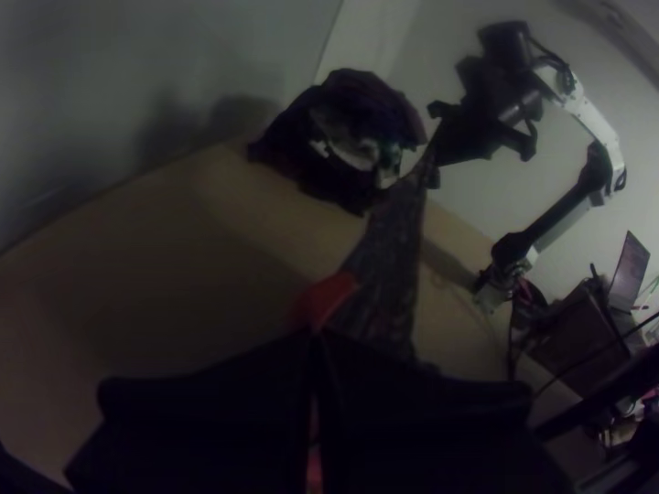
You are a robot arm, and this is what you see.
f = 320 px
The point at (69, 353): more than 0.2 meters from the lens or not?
Yes.
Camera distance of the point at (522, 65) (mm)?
271 millimeters.
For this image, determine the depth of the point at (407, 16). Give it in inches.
58.3 inches.
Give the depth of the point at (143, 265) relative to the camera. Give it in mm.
382 millimeters.
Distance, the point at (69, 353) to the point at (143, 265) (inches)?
6.5 inches.
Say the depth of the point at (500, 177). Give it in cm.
143.0 centimeters.
